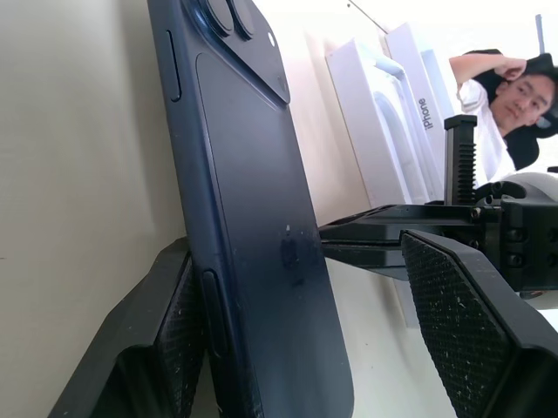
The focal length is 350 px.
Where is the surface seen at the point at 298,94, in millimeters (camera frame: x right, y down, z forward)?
(10, -63, 186)

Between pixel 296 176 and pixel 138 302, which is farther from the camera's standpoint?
pixel 296 176

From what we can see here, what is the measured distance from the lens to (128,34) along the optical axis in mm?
101

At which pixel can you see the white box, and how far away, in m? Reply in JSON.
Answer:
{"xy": [411, 97], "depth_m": 0.320}

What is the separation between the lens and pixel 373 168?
0.23 metres

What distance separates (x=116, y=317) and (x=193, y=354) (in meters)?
0.02

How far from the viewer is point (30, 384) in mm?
65

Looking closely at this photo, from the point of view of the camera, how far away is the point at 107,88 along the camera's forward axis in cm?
9.1

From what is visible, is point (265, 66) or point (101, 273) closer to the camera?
point (101, 273)

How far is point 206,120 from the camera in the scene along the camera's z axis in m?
0.09

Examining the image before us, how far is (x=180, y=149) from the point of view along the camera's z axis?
0.08m

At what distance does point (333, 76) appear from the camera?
0.23m

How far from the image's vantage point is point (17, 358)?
2.56 inches

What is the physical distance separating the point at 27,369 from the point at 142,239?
3.5 cm

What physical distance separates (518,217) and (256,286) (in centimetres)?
11.7

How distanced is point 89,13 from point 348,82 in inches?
6.59

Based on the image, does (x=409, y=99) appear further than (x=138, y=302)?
Yes

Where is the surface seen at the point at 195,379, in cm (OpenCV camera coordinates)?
(-1.9, 3.8, 7.6)
